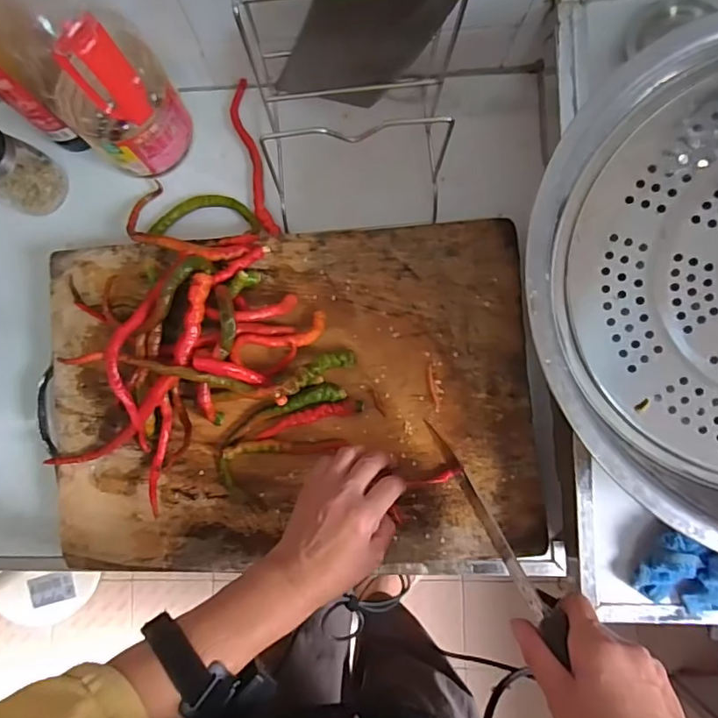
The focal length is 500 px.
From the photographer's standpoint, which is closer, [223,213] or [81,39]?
[81,39]

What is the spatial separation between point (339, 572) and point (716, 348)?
0.32 m

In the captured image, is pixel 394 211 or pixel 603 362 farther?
pixel 394 211

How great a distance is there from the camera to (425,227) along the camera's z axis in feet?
1.60

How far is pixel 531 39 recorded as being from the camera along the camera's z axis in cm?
48.3

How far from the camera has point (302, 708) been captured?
1.871 ft

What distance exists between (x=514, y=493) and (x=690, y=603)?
0.468ft

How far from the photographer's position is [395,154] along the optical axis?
0.53m

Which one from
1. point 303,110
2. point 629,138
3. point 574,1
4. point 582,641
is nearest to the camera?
point 582,641

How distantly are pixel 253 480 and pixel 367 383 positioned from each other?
142 millimetres

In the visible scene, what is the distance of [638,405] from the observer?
15.13 inches

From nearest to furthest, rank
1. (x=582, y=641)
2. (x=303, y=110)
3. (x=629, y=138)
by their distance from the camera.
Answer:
1. (x=582, y=641)
2. (x=629, y=138)
3. (x=303, y=110)

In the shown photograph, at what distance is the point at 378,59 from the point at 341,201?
144 mm

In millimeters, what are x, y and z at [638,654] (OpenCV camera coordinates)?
(162, 172, 312)

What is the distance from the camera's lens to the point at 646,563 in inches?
15.93

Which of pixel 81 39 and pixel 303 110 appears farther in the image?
pixel 303 110

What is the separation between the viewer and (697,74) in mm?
354

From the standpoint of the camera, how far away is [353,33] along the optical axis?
15.78 inches

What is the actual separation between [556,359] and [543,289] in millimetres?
46

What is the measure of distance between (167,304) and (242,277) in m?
0.07

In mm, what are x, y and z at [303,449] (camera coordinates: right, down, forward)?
(-53, 84, 469)

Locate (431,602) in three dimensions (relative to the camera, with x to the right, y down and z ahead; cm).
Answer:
(16.7, 57.2, 121.9)

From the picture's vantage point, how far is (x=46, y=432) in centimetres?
48.7
